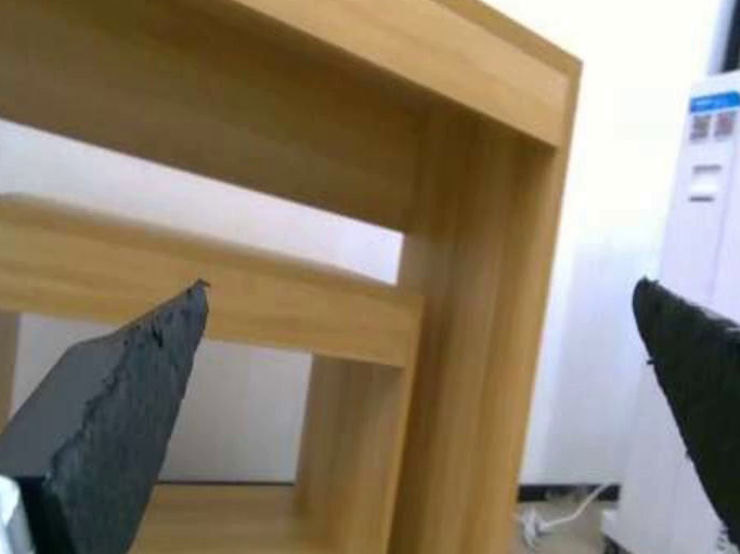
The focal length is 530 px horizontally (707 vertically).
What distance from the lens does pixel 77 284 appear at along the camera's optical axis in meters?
0.62

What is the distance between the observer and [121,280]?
637 mm

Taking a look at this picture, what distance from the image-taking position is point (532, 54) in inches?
24.71

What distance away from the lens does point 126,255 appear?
2.088ft

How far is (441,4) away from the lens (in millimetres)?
576

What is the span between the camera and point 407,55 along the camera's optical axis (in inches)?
22.25

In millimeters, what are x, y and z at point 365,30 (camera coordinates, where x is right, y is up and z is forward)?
(-4, 188, 543)

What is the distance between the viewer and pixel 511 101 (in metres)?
0.62

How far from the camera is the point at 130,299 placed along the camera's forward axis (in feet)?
2.11

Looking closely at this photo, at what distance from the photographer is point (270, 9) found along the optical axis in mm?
504
